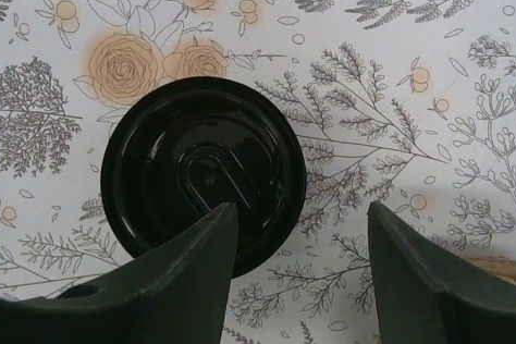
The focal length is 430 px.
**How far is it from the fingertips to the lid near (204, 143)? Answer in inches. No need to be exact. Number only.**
3

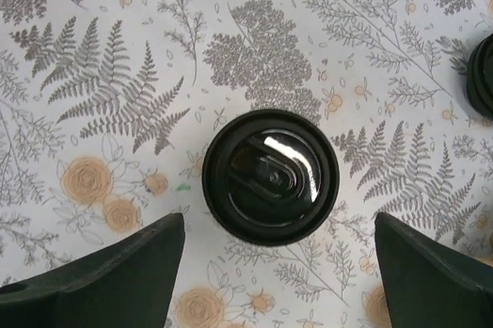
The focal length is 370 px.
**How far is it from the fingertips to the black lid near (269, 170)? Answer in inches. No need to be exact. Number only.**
3

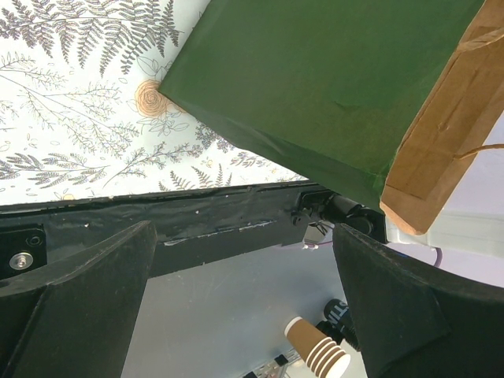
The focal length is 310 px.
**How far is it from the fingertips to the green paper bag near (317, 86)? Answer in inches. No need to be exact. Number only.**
4

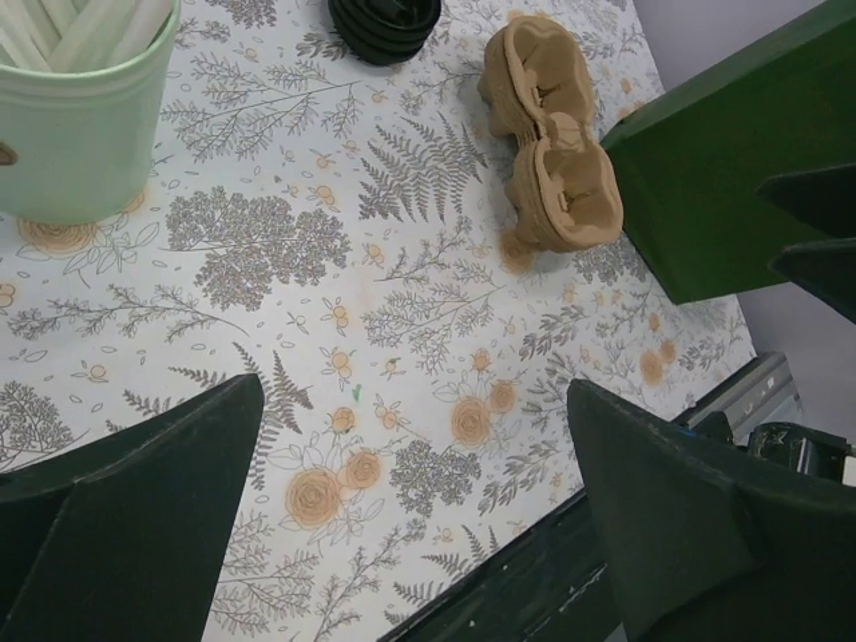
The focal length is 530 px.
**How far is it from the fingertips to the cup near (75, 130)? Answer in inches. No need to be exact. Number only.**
8

